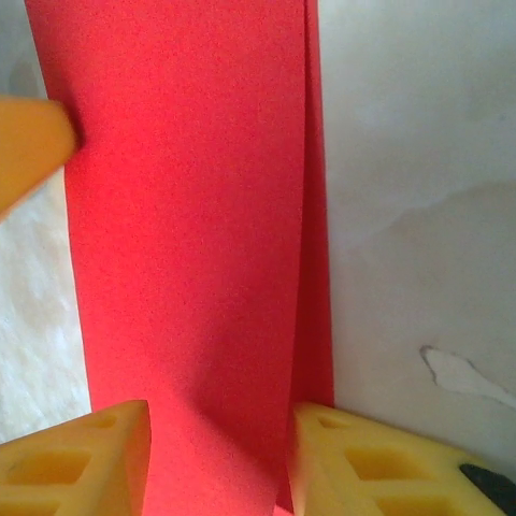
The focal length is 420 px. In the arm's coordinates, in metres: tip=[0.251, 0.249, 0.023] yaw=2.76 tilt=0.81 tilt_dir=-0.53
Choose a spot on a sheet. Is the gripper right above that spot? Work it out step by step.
Sheet: pixel (184, 215)
Going straight down, the gripper lands at: (253, 399)
Offset right in the image ≈ -0.024 m
Offset up in the image ≈ 0.041 m
Image right, in the arm's axes = (cos(yaw), sin(yaw)) = (cos(2.76), sin(2.76)) = (-0.928, 0.372)
Image up, in the arm's axes = (-sin(yaw), cos(yaw)) = (-0.372, -0.928)
Move = offset right · image right + offset up · image up = -0.024 · (-0.928, 0.372) + 0.041 · (-0.372, -0.928) = (0.007, -0.047) m
New position = tip + move = (0.251, 0.249) + (0.007, -0.047) = (0.258, 0.202) m
Length of the move = √(0.007² + (-0.047)²) = 0.048 m
Lined up (within 0.02 m)? 0.048 ≥ 0.02, so no
